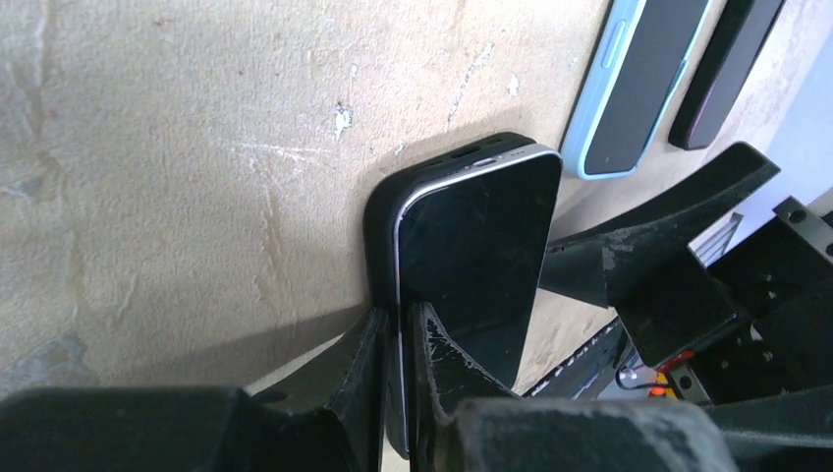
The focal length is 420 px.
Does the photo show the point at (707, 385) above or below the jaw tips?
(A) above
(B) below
B
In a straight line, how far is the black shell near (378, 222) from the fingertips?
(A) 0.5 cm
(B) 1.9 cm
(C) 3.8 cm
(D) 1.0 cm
C
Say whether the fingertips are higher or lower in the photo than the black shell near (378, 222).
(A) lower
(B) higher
A
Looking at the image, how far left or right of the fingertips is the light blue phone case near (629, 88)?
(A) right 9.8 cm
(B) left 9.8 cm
A
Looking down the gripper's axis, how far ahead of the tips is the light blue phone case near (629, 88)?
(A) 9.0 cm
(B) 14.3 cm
A
